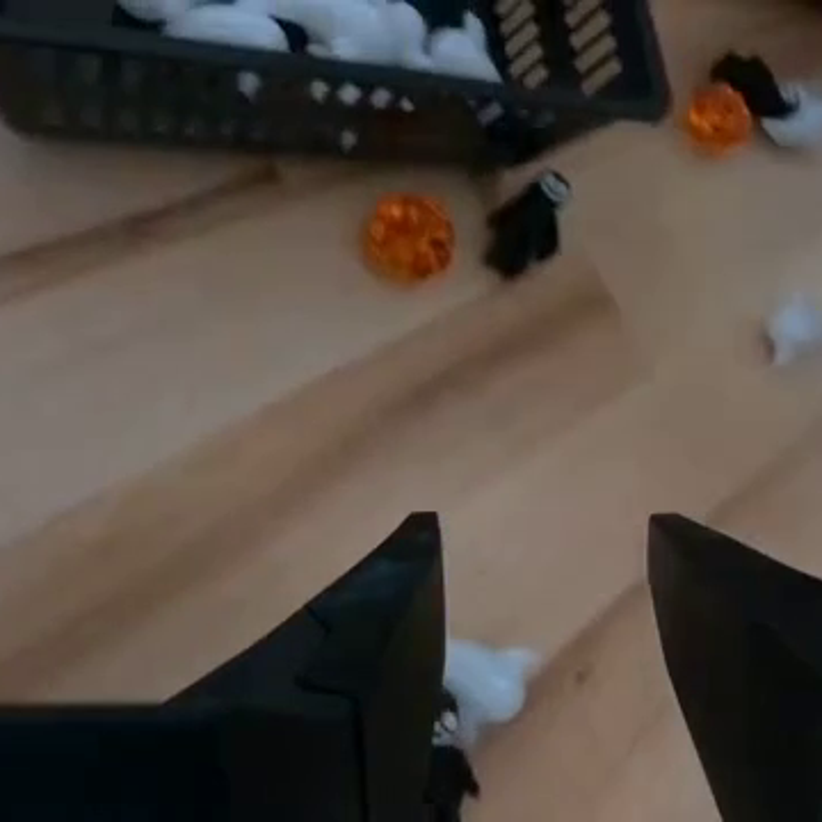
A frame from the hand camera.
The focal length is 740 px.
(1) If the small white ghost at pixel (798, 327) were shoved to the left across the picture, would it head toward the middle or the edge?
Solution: the middle
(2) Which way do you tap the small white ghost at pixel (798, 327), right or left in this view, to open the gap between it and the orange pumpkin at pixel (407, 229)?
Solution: right
